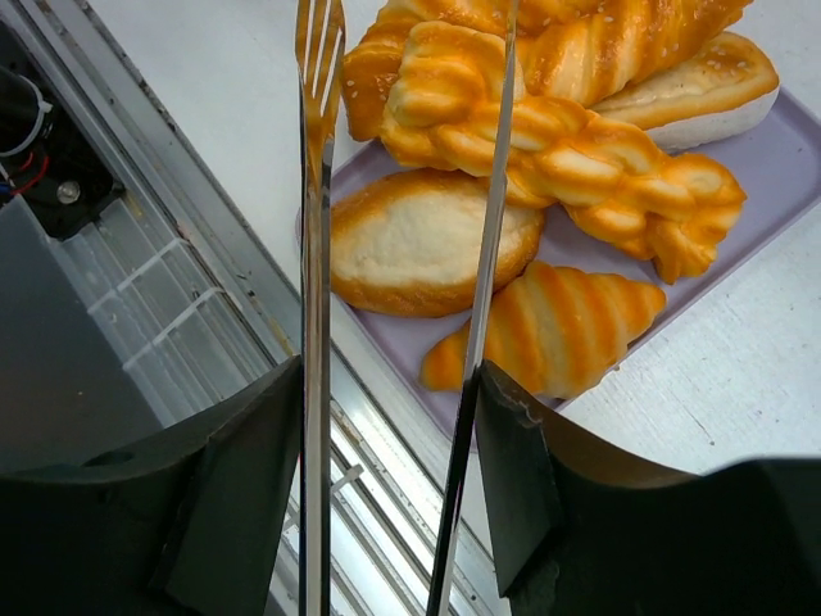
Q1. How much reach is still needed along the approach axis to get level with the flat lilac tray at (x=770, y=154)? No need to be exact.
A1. Approx. 21 cm

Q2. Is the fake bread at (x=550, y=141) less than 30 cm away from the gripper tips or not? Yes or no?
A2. Yes

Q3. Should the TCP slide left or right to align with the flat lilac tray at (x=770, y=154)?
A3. Right

